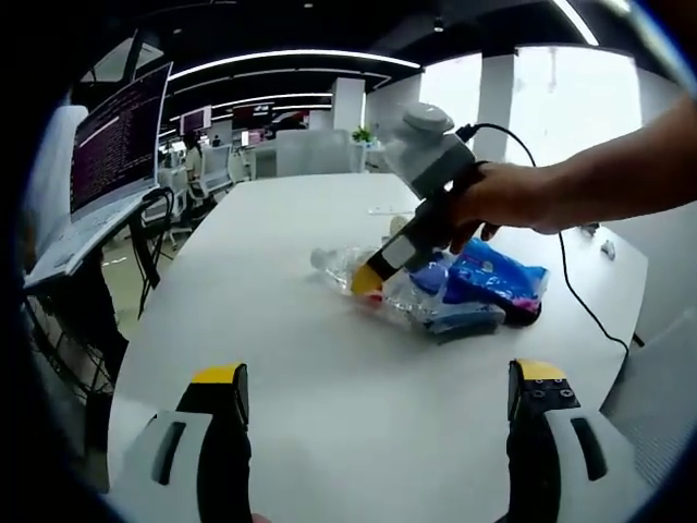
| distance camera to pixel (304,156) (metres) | 1.140 |
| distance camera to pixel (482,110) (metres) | 2.392 |
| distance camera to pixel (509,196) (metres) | 0.137 |
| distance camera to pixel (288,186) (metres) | 0.778 |
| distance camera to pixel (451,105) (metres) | 2.970 |
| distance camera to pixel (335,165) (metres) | 1.223 |
